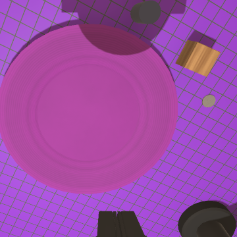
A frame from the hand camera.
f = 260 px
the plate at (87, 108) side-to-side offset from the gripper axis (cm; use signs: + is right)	-1
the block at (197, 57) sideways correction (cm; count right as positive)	12
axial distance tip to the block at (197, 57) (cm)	20
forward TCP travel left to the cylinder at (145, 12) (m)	0.18
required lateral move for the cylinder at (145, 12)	right
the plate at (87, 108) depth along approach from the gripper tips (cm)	23
